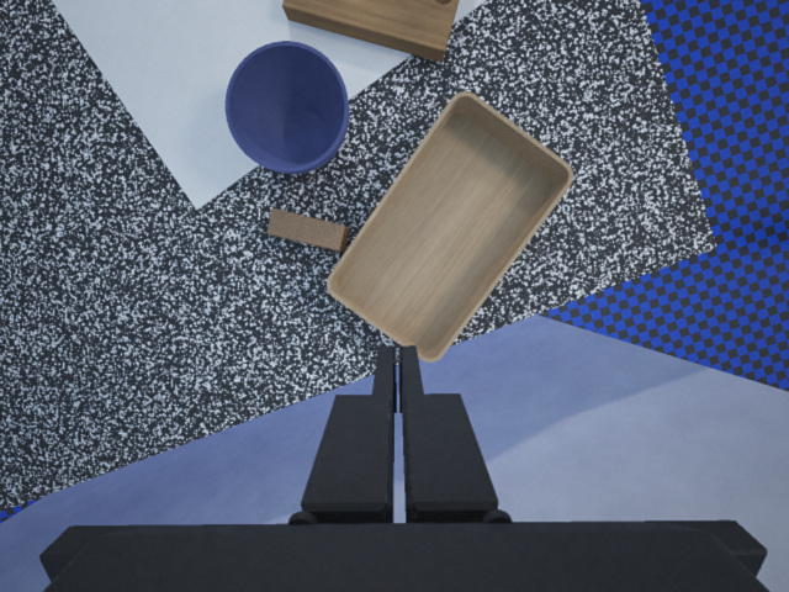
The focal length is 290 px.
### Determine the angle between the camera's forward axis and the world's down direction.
5°

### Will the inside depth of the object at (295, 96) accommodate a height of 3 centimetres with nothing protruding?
yes

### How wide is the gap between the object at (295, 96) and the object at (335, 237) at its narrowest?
3 centimetres

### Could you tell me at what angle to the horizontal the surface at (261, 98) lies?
58°

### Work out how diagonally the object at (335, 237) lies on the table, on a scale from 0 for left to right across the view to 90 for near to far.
14°

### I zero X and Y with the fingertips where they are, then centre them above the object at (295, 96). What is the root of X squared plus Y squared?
20 centimetres

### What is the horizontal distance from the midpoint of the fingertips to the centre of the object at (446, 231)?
9 centimetres

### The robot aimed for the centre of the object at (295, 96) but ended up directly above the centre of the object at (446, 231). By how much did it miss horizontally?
17 centimetres

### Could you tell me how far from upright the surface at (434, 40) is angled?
89°

